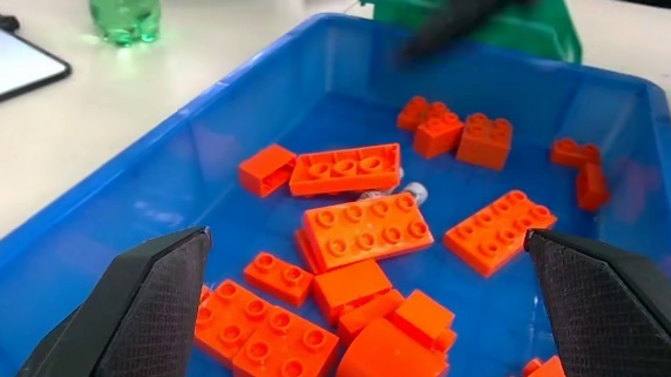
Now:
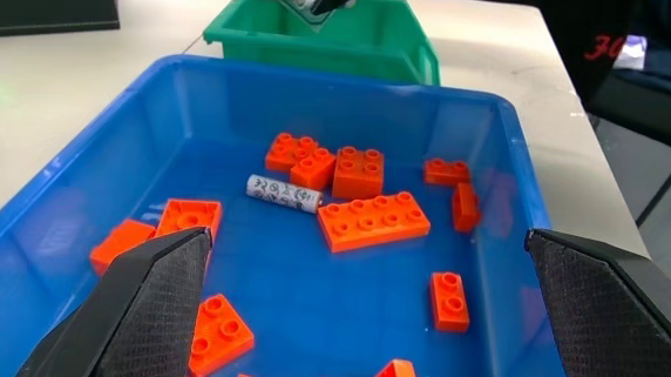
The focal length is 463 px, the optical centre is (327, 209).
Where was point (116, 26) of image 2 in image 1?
out of view
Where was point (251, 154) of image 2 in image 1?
[385, 112]
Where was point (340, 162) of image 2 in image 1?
[469, 126]
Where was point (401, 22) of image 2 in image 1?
[552, 2]
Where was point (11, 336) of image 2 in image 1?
[174, 212]
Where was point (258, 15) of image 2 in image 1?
out of view
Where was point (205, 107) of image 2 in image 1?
[349, 64]
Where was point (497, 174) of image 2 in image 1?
[634, 154]
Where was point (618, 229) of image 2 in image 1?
out of view
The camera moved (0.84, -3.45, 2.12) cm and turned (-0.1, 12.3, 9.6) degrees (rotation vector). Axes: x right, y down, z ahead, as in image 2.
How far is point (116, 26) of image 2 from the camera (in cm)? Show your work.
Same point in image 1: out of view, so can't triangulate
Depth ≈ 49.6 cm
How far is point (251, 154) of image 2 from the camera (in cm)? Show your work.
Same point in image 1: (385, 112)
Lens distortion: small
Corrected for the turn = (385, 112) rotated by (0.1, -12.3, -9.6) degrees = (269, 111)
Parallax in y = 111 - 154 = -43 px
Pixels from centre = 111 - 209 = -98 px
Depth = (focal length × move down - pixels from centre × move ahead) / parallax = (463 × (-3.45) - (-98) × 2.12) / (-43) = (-1597.35 - (-207.76)) / (-43) = -1389.59 / (-43) = 32.3 cm
